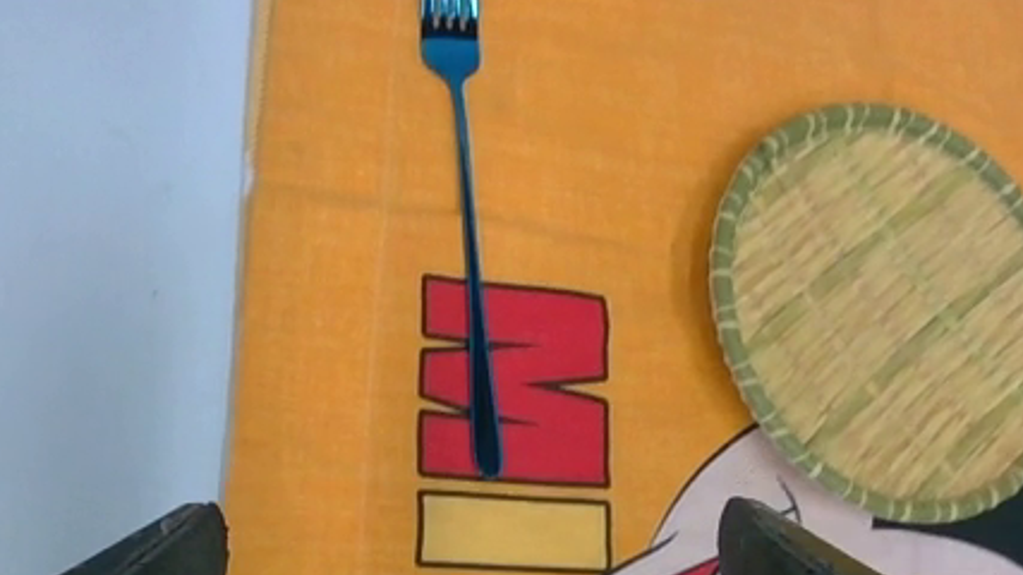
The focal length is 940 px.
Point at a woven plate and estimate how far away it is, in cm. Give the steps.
Pixel: (892, 312)
Opposite edges: (782, 125), (1005, 497)
Size in the image = sqrt((1005 - 782)^2 + (497 - 125)^2) = 434 px
Physical size: about 17.9 cm
Depth = focal length * physical size / size in the image = 940 * 17.9 / 434 = 38.8 cm
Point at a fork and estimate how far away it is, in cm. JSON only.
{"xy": [465, 188], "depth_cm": 36.1}
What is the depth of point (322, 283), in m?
0.338
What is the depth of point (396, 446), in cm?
33.4
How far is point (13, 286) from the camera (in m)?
0.310
